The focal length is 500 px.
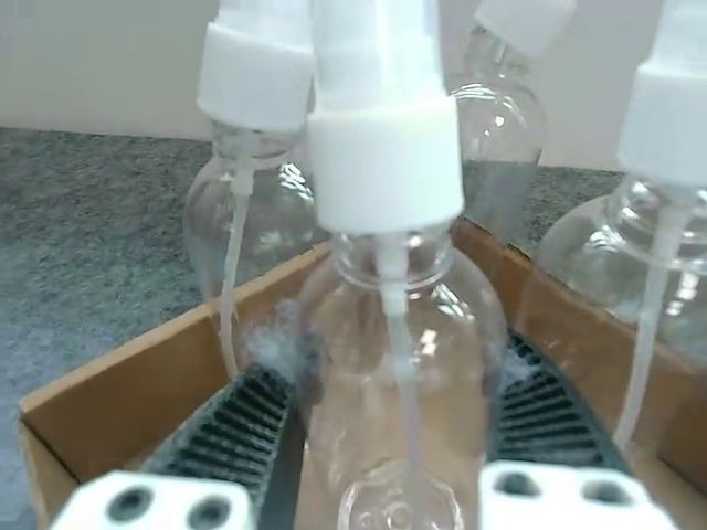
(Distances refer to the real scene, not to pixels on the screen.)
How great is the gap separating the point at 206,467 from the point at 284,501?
0.017 m

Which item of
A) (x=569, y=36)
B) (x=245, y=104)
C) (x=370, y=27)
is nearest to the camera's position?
(x=370, y=27)

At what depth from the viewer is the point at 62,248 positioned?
25.0cm

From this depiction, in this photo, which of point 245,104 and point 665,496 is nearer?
point 245,104

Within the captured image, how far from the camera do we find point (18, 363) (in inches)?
7.77

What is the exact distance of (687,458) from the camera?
0.147 meters

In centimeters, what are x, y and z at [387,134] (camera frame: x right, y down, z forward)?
(0.5, -1.8, 6.8)

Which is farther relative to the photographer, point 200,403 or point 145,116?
point 145,116

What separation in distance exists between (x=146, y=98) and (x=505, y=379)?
1.001 feet

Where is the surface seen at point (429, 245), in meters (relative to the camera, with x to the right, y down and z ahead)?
(0.012, -0.003, 0.080)

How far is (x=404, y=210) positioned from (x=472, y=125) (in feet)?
0.283

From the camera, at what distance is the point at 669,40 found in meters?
0.076

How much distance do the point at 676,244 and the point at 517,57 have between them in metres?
0.073

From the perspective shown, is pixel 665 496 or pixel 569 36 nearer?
pixel 665 496

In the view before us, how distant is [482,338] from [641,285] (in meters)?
0.033

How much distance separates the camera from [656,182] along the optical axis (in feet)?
0.273

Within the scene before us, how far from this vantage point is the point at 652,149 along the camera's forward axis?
0.081 metres

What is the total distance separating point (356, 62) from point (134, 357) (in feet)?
0.376

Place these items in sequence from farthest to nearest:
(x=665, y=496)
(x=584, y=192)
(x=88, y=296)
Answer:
1. (x=584, y=192)
2. (x=88, y=296)
3. (x=665, y=496)

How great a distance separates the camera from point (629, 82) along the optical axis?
25.4 centimetres

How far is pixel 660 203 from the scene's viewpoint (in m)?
0.086

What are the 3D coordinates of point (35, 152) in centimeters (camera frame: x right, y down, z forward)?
(-20.6, -7.2, 32.4)

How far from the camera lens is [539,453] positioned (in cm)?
7.9
